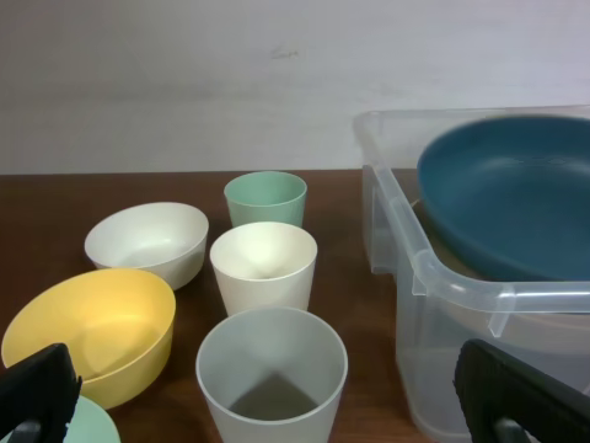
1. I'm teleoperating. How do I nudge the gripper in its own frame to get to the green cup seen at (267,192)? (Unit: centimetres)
The TCP reaches the green cup seen at (267,192) after a tool-frame translation of 0.4 cm to the left, 8.1 cm down and 31.2 cm forward.
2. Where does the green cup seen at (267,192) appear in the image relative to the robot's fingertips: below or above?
The green cup seen at (267,192) appears above the robot's fingertips in the image.
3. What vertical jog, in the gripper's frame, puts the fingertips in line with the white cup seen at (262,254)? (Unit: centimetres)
The up/down move of the end effector in its own frame that lines it up with the white cup seen at (262,254) is 9.7 cm down.
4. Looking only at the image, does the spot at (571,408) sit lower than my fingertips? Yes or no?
Yes.
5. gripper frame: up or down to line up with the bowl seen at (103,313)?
To aim directly at the bowl seen at (103,313), the end effector must shift, in its own frame, down.
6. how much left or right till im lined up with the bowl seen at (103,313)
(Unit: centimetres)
With respect to the gripper tips, the lateral displacement of the bowl seen at (103,313) is 14.4 cm to the left.
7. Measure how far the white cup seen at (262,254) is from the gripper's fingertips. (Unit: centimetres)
Measured at the fingertips, my distance to the white cup seen at (262,254) is 23.6 cm.
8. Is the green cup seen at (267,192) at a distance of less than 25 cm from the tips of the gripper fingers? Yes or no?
No
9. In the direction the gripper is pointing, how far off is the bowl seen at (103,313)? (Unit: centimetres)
The axial distance from the jaws to the bowl seen at (103,313) is 20.2 cm.
